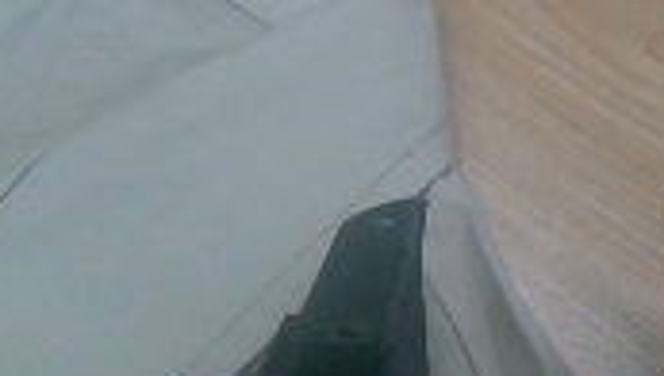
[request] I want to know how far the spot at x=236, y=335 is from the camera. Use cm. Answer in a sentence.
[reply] I'd estimate 11.7 centimeters.
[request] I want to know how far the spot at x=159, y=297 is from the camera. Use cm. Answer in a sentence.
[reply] I'd estimate 12.4 centimeters.
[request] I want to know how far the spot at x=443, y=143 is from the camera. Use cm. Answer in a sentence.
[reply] I'd estimate 13.1 centimeters.
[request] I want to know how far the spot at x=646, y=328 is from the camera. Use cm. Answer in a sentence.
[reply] I'd estimate 11.5 centimeters.
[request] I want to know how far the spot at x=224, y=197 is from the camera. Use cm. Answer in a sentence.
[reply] I'd estimate 12.8 centimeters.
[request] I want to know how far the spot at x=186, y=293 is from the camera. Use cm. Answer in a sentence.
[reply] I'd estimate 12.3 centimeters.
